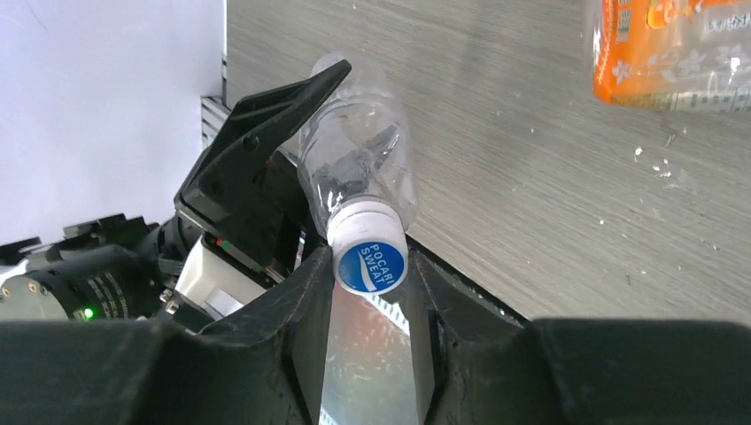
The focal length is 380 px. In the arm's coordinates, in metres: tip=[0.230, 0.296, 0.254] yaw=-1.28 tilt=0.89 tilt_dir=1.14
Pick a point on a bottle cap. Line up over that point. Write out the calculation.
Bottle cap: pixel (366, 236)
Spot straight below the gripper: (369, 257)
Offset right in the picture ≈ 0.004 m
Offset up in the picture ≈ 0.011 m
Picture right, in the arm's axes = (cos(yaw), sin(yaw)) = (cos(-1.28), sin(-1.28)) = (0.287, -0.958)
Picture up, in the arm's axes = (-sin(yaw), cos(yaw)) = (0.958, 0.287)
Move = offset right × picture right + offset up × picture up = 0.004 × (0.287, -0.958) + 0.011 × (0.958, 0.287) = (0.012, -0.001) m
Target = tip + move = (0.230, 0.296) + (0.012, -0.001) = (0.242, 0.295) m
Distance to move = √(0.012² + (-0.001)²) = 0.012 m
Lined up to begin with (within 0.02 m)? 0.012 < 0.02, so yes
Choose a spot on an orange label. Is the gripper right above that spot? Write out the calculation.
Orange label: pixel (666, 39)
Spot straight below the gripper: (369, 257)
Offset right in the picture ≈ 0.055 m
Offset up in the picture ≈ 0.088 m
Picture right, in the arm's axes = (cos(yaw), sin(yaw)) = (cos(-1.28), sin(-1.28)) = (0.287, -0.958)
Picture up, in the arm's axes = (-sin(yaw), cos(yaw)) = (0.958, 0.287)
Move = offset right × picture right + offset up × picture up = 0.055 × (0.287, -0.958) + 0.088 × (0.958, 0.287) = (0.100, -0.027) m
Target = tip + move = (0.230, 0.296) + (0.100, -0.027) = (0.330, 0.269) m
Distance to move = √(0.100² + (-0.027)²) = 0.104 m
Lined up (within 0.02 m)? 0.104 ≥ 0.02, so no
